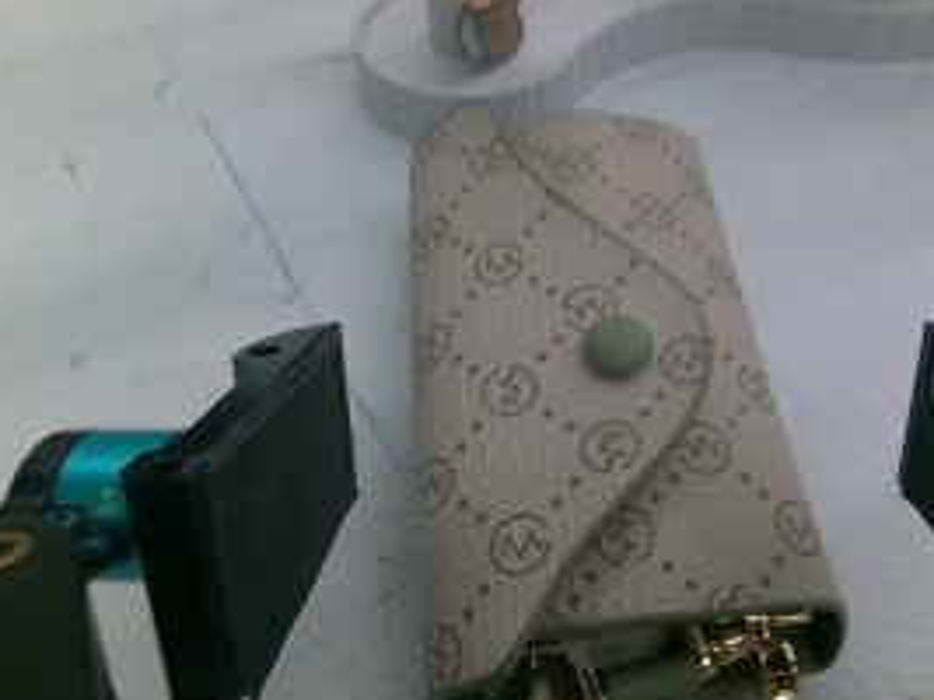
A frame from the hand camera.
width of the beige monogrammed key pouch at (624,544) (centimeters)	5.6
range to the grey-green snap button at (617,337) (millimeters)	114
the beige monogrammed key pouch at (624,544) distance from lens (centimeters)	10.5
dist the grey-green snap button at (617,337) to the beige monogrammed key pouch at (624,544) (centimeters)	3.0
